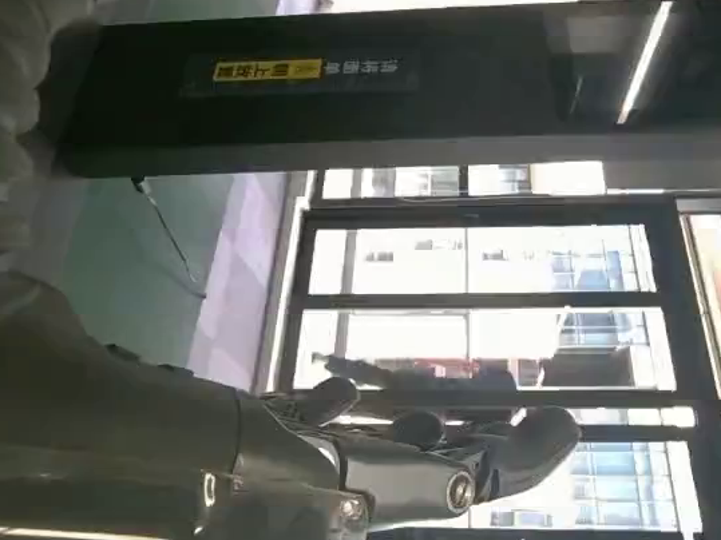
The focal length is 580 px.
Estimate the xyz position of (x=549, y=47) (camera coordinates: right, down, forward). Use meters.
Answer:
(0.153, -0.181, 0.456)

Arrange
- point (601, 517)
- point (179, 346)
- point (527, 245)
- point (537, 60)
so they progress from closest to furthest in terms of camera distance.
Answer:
point (537, 60)
point (179, 346)
point (601, 517)
point (527, 245)

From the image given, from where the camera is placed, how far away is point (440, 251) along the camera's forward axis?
3.06m

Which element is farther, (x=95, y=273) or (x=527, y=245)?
(x=527, y=245)

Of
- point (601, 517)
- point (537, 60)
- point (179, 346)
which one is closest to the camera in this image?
point (537, 60)

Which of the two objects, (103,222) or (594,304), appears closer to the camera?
(103,222)

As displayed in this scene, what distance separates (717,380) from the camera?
235.5 cm

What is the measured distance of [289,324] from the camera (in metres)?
3.10

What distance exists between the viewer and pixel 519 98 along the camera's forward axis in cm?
43.9

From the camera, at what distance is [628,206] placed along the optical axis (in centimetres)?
285.3

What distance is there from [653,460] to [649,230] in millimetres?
1136

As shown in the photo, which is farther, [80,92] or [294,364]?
[294,364]

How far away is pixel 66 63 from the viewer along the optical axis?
50.7 cm

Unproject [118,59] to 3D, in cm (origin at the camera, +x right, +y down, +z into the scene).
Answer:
(-20.9, -18.4, 53.2)

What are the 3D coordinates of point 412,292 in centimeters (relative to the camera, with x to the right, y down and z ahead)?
(27.9, 11.5, 301.1)

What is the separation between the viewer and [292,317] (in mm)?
3115

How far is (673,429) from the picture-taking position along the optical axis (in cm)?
229.9

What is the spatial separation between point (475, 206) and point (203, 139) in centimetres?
272.7

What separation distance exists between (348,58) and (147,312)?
37.5 centimetres

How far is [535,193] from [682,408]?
1.29 meters

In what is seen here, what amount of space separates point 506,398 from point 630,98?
94.96 inches

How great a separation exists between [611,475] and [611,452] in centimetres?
9.4

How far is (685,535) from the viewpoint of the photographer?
209.2 centimetres
